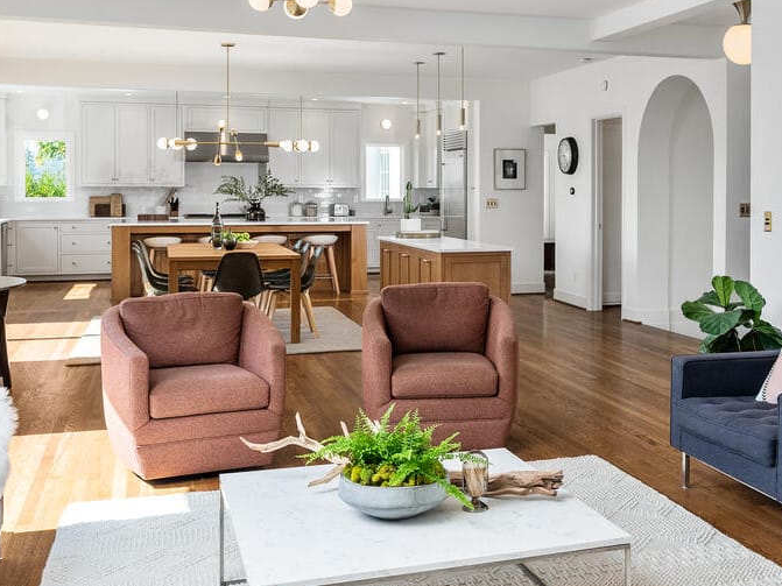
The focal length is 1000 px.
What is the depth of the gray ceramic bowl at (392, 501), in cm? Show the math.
Edge pixels: (337, 488), (449, 496)
Actual span ≈ 29.6 cm
Span in pixels = sqrt((449 - 337)^2 + (496 - 488)^2) = 112 px
Distance from the camera = focal length * actual span / span in pixels = 1000 * 29.6 / 112 = 264.3 cm
